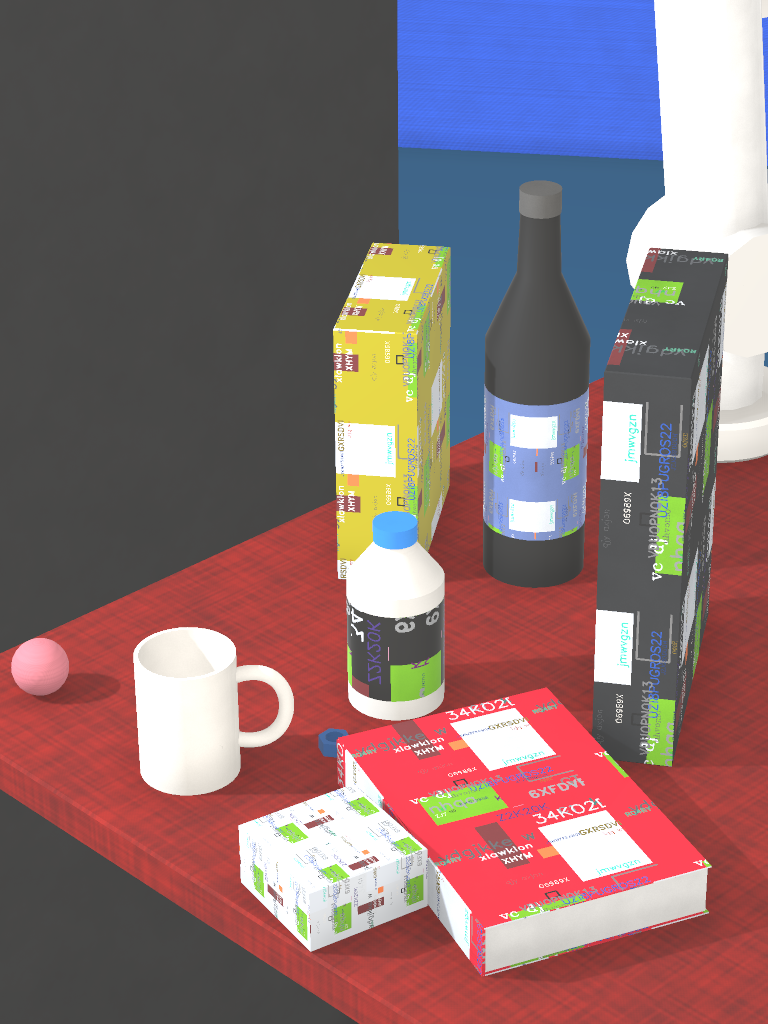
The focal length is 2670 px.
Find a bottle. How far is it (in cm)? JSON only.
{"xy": [395, 624], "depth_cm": 178.7}
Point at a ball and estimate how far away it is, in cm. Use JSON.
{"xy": [40, 666], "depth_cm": 183.0}
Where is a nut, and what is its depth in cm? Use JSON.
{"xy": [330, 741], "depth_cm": 179.5}
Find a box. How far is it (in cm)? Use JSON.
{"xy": [392, 394], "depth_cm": 191.5}
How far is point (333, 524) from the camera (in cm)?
207.1
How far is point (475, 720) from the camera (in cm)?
175.6
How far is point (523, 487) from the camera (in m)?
1.943
